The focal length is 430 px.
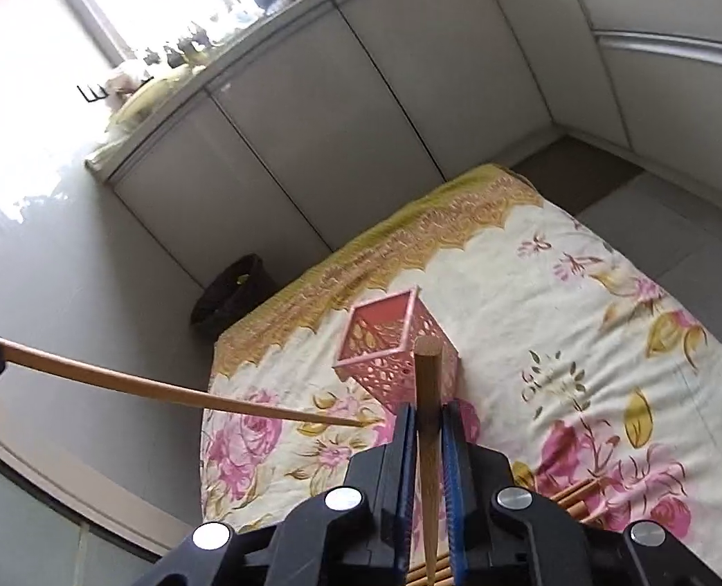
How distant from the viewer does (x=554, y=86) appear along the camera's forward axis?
3.334ft

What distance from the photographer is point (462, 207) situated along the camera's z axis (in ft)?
2.064

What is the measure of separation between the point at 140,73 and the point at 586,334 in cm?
177.4

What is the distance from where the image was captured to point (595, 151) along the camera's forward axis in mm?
1077

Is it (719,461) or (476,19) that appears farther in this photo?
(476,19)

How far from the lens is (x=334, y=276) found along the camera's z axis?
2.276 feet

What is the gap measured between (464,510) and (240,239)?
4.069ft

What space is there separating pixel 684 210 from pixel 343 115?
2.934 feet

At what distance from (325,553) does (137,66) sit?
1.862 m

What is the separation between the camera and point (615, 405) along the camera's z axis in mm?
286

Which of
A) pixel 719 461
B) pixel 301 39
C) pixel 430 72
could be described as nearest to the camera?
pixel 719 461

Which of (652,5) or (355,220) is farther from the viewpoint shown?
(355,220)

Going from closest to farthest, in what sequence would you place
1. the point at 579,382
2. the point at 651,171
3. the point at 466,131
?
the point at 579,382, the point at 651,171, the point at 466,131

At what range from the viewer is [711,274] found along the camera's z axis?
598 millimetres

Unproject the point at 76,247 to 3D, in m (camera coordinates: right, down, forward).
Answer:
(-0.682, -0.114, 0.846)

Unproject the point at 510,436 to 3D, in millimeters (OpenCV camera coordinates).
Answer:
(124, 122, 331)

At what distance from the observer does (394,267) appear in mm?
623

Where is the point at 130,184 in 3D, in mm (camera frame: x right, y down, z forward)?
(-683, -317, 1091)

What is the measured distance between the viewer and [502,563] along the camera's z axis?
61 millimetres

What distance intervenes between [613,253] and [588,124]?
78.3cm

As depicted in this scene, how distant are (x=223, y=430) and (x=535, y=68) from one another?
1.195 m

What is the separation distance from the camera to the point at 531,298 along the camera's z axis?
428mm

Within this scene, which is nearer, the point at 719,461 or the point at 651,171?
the point at 719,461
